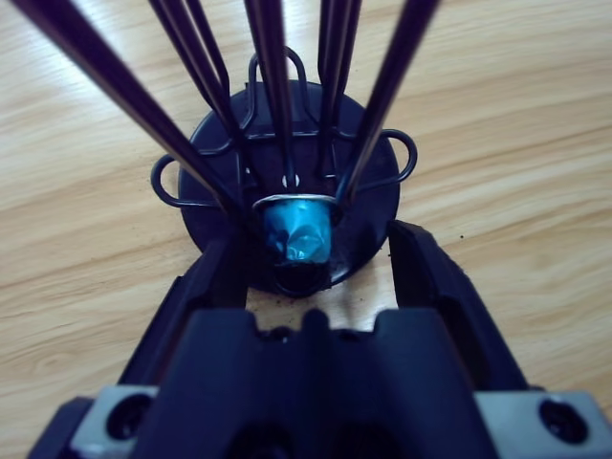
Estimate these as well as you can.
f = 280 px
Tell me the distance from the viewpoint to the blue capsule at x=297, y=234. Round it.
10 cm

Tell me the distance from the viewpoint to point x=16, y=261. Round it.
14 cm

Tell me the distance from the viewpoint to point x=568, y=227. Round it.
15 cm

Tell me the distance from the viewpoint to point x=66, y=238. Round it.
14 cm

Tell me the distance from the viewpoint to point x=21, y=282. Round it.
14 cm

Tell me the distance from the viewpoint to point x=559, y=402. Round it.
5 cm

